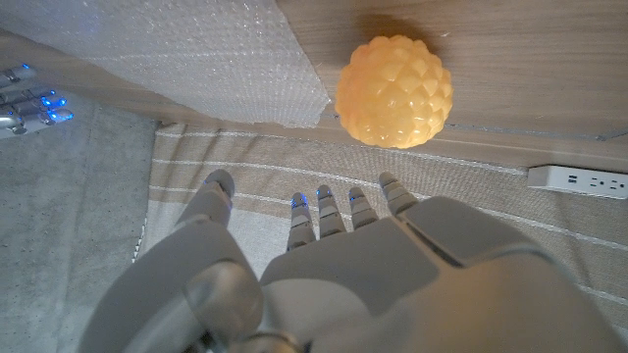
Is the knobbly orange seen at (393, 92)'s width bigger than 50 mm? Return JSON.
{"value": true}
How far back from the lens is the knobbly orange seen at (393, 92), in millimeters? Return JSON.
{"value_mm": 159}
